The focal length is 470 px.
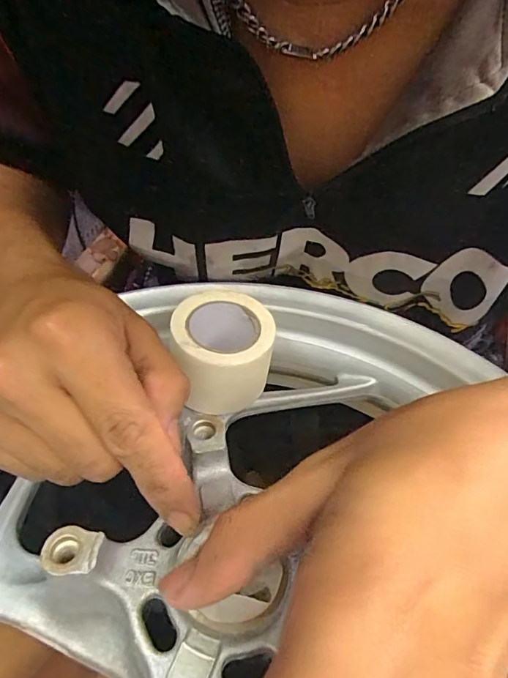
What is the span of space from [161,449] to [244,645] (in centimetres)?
7.3

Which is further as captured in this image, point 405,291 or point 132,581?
point 405,291

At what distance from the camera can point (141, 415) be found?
0.167 metres

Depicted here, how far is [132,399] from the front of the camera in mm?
167

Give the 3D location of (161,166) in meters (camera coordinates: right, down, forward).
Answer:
(-0.051, -0.095, 0.258)

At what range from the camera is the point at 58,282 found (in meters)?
0.195

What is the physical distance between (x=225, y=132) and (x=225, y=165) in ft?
0.055

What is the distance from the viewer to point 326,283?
31.0cm

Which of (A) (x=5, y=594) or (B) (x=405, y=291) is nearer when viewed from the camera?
(A) (x=5, y=594)

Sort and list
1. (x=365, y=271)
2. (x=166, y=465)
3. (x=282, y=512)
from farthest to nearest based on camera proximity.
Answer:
(x=365, y=271), (x=166, y=465), (x=282, y=512)

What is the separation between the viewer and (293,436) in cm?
36.0

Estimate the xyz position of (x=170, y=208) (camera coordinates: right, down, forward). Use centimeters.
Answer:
(-4.9, -7.7, 27.6)

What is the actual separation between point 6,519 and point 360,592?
0.199 metres

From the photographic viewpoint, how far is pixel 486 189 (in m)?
0.213

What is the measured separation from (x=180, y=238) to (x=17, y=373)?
148mm

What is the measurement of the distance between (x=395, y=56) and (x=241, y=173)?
0.087 metres

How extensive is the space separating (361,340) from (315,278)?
5.1 centimetres

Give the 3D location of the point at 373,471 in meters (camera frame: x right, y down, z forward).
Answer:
(0.032, 0.035, 0.124)

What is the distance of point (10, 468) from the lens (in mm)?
191

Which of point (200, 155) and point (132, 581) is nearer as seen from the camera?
point (132, 581)

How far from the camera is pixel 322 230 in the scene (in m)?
0.265

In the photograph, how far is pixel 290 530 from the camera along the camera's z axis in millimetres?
136

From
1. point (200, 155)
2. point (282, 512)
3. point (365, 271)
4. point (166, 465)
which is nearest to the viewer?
point (282, 512)
